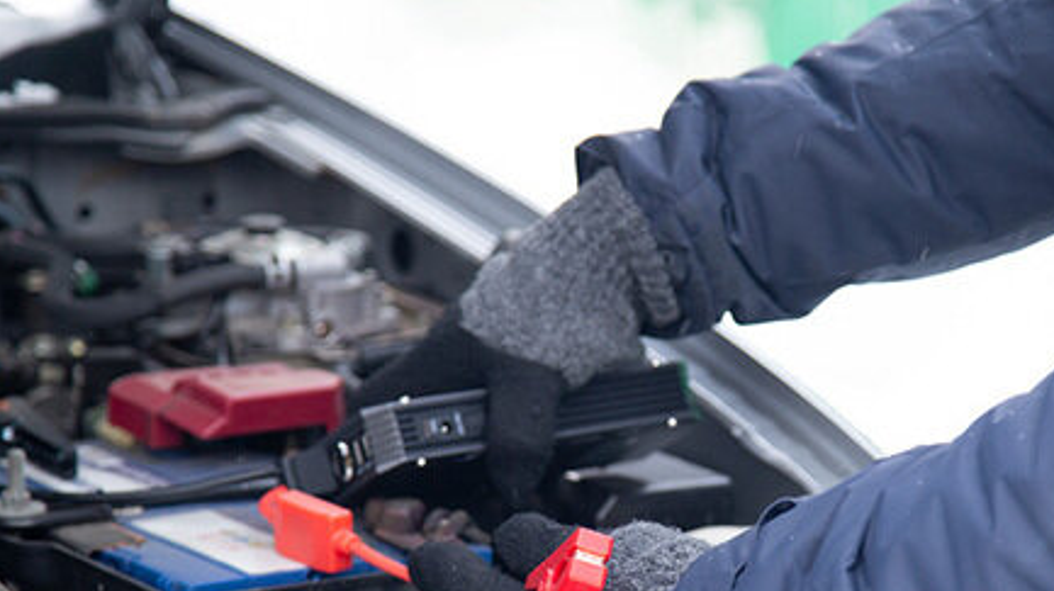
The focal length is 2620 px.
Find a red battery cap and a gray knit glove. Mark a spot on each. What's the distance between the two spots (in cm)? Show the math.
Red battery cap: pixel (222, 402), depth ≈ 108.2 cm
Gray knit glove: pixel (541, 327), depth ≈ 101.3 cm
Difference across the image ≈ 13.7 cm
Depth difference = 108.2 − 101.3 = 6.9 cm
Straight-line distance = √(difference across the image² + depth difference²) = √(13.7² + 6.9²) = 15.3 cm
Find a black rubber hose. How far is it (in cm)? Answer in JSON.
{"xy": [144, 297], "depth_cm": 122.1}
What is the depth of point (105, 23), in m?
1.410
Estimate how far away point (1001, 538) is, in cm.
74.6
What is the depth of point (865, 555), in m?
0.776
